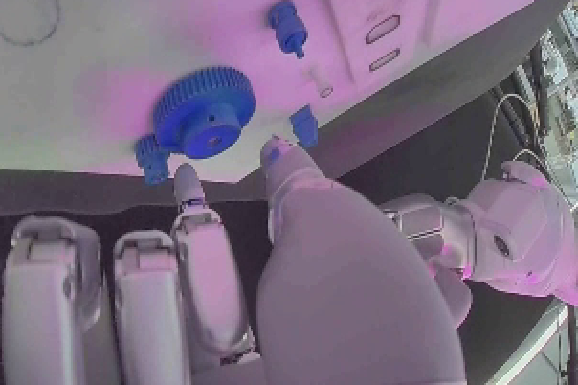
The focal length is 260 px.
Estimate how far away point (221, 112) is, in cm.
13.3
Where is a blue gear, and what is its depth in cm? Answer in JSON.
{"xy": [203, 113], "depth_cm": 12.8}
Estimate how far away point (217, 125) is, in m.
0.134
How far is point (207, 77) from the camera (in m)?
0.120
